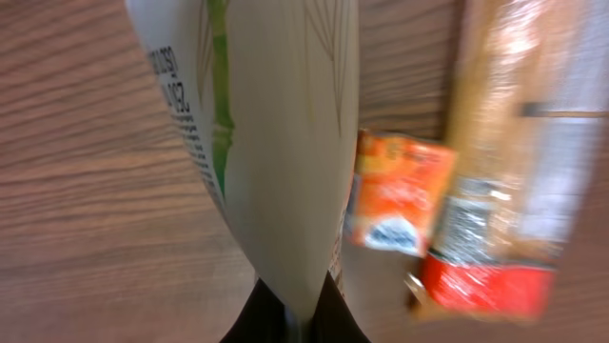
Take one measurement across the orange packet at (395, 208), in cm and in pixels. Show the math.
True size ≈ 7.5 cm
Edges: (388, 249), (409, 136)
Size in the image = sqrt((409 - 388)^2 + (249 - 136)^2) = 115 px
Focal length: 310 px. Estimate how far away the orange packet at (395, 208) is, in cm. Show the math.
Distance = focal length * true size / size in the image = 310 * 7.5 / 115 = 20.2 cm
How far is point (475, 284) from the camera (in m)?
0.228
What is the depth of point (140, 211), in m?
0.221
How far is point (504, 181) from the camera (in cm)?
20.7
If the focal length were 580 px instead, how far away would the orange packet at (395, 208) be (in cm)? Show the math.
Distance = focal length * true size / size in the image = 580 * 7.5 / 115 = 37.8 cm
